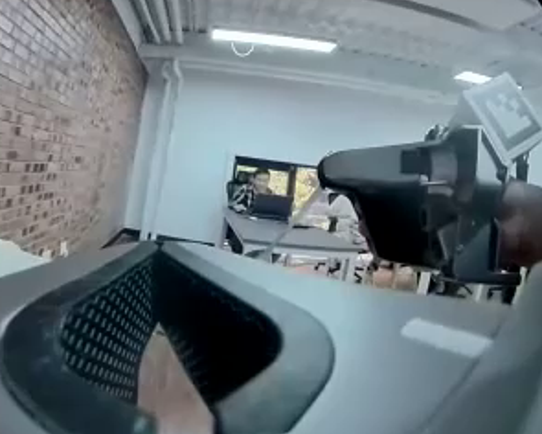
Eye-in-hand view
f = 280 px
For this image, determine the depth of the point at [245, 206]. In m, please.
2.841 meters.
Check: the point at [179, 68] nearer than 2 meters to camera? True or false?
False.
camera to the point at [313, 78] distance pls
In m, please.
3.124 meters.
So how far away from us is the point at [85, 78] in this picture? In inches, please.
54.4 inches.
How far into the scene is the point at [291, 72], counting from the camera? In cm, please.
302.1 centimeters.
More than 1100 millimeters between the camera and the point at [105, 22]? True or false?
True.
